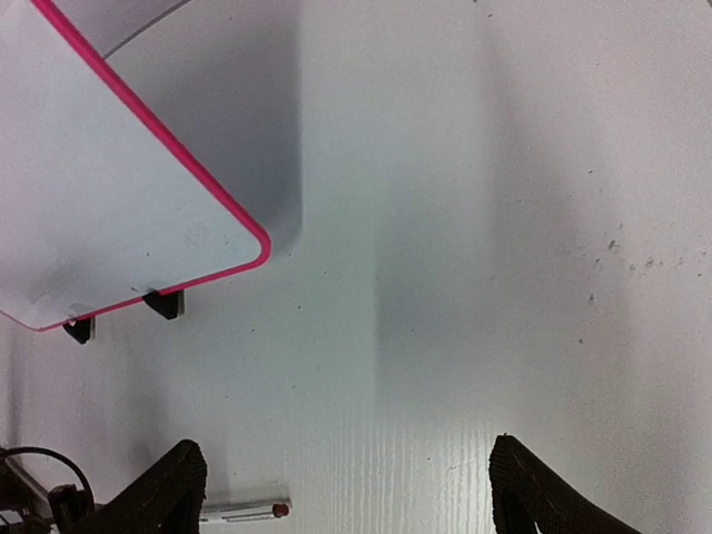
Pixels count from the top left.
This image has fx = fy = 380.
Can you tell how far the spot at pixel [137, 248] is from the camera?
235mm, roughly.
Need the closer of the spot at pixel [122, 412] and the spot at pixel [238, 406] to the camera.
The spot at pixel [238, 406] is in front.
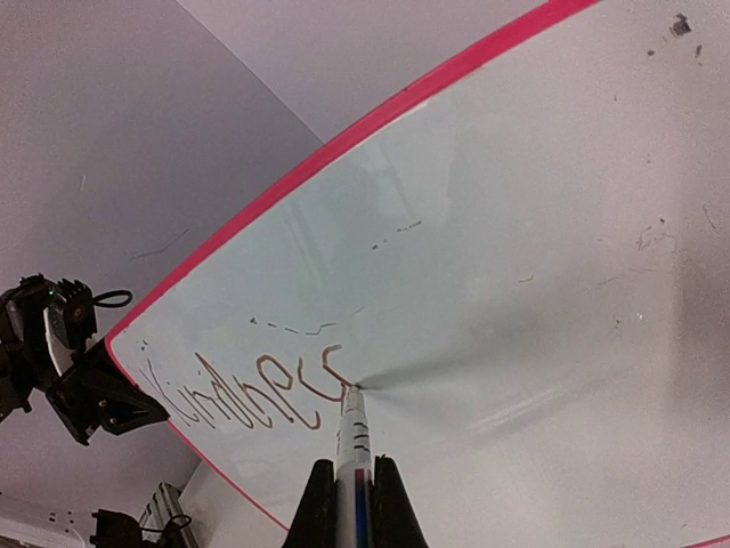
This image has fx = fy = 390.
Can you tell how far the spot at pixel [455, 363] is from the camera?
138mm, roughly.
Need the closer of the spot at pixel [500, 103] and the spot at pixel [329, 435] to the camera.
The spot at pixel [500, 103] is in front.
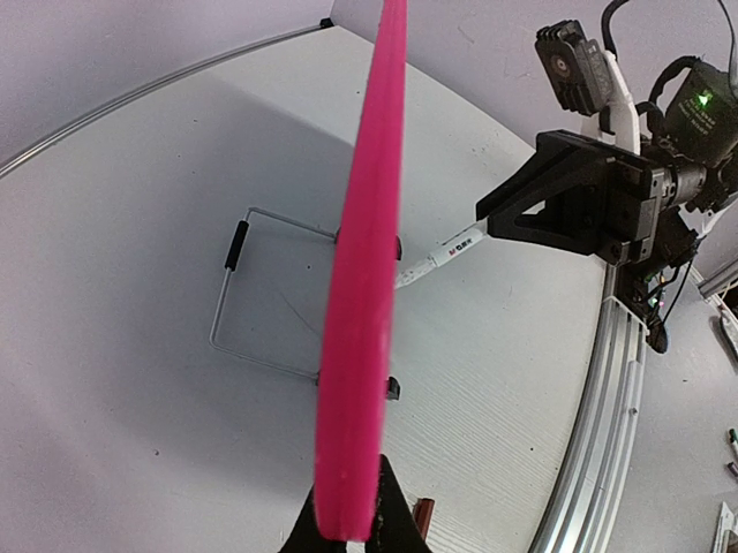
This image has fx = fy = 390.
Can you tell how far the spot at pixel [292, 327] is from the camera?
354mm, roughly.
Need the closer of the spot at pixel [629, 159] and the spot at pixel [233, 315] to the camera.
The spot at pixel [629, 159] is in front.
